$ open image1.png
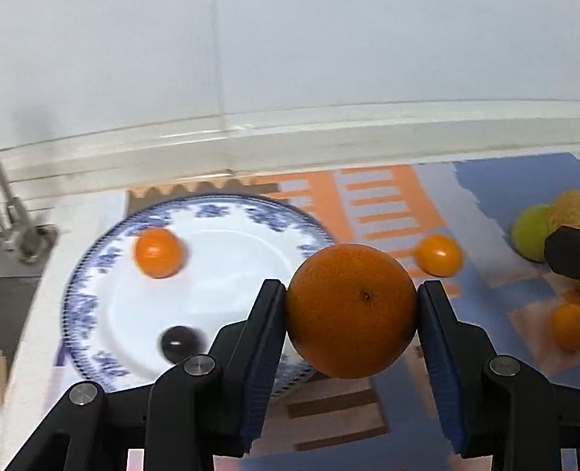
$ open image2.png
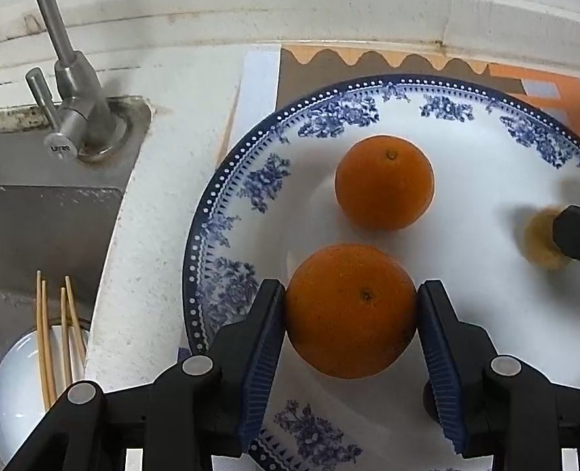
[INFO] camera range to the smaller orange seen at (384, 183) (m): 0.144
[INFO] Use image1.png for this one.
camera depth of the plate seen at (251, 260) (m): 0.314
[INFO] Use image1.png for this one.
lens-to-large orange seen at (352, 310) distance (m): 0.099
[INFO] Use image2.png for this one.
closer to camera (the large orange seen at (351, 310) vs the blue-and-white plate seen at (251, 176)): large orange
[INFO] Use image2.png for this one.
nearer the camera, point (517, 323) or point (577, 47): point (517, 323)
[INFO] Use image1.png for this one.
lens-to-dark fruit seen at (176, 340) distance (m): 0.235
